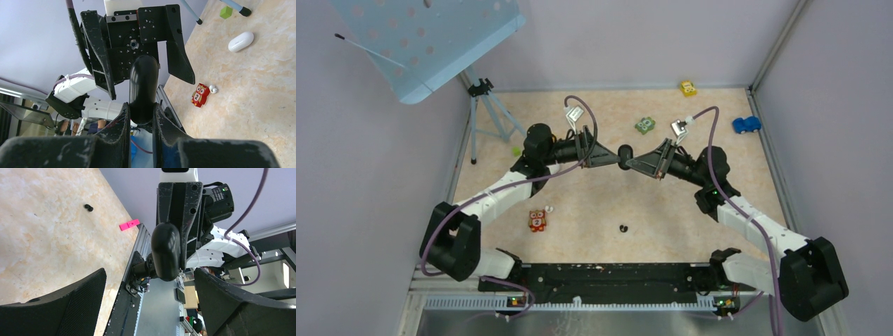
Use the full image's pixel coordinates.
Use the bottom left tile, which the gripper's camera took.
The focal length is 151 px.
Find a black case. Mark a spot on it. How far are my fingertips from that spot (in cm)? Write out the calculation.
Where the fingertips would meet: at (150, 271), depth ≈ 14.9 cm
Black case: at (165, 252), depth ≈ 13.4 cm
Forward = object depth − fingertip depth = 13.4 − 14.9 = -1.5 cm
Right of the fingertips ≈ 1.3 cm
Down from the fingertips ≈ -1.9 cm
Total distance = √(forward² + right² + down²) = √((-1.5)² + 1.3² + (-1.9)²) = 2.7 cm
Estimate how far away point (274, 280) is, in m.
3.767
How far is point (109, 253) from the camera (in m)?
0.507
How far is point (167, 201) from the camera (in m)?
0.207
